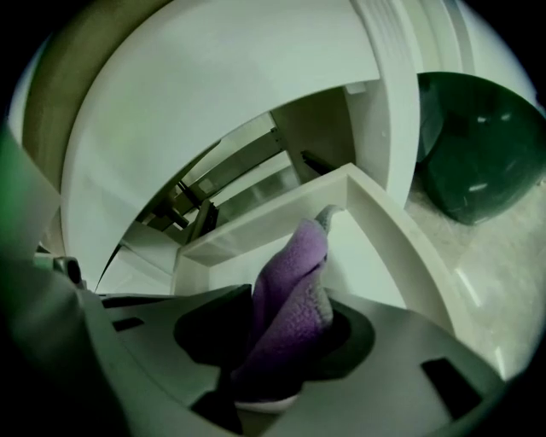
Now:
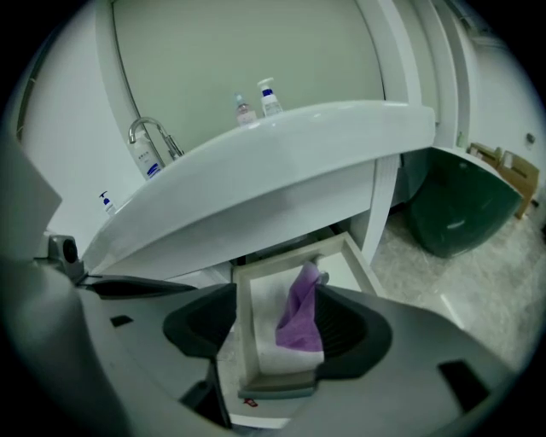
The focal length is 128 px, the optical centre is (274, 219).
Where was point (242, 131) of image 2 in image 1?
moved
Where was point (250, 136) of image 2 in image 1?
moved
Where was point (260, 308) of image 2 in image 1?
hidden
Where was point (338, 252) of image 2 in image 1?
[341, 208]
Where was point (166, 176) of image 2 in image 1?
moved
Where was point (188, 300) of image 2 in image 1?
on the gripper
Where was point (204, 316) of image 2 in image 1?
on the gripper
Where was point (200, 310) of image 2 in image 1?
on the gripper
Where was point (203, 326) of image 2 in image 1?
on the gripper
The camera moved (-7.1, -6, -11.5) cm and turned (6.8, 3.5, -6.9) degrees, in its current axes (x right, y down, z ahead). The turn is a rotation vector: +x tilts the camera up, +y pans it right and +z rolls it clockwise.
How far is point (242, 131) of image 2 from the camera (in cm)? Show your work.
Same point in image 1: it moved, so can't triangulate
Estimated depth ≈ 6.7 cm
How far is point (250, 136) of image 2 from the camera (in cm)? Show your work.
Same point in image 1: it moved, so can't triangulate
Estimated depth ≈ 6.9 cm
